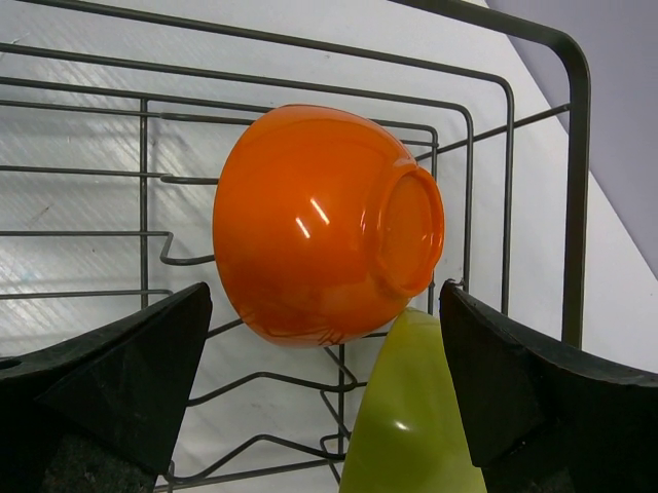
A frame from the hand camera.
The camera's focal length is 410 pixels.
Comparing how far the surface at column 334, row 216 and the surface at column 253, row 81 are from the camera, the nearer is the surface at column 334, row 216.
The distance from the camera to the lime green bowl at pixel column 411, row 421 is 151 mm.
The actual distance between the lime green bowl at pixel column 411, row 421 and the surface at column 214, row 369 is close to 138 mm.
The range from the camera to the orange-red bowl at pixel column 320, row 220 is 147 mm.
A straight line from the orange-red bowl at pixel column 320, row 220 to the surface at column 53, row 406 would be 96 mm long.
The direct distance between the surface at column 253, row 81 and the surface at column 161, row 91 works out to 53 mm.
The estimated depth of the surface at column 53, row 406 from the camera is 69 mm.
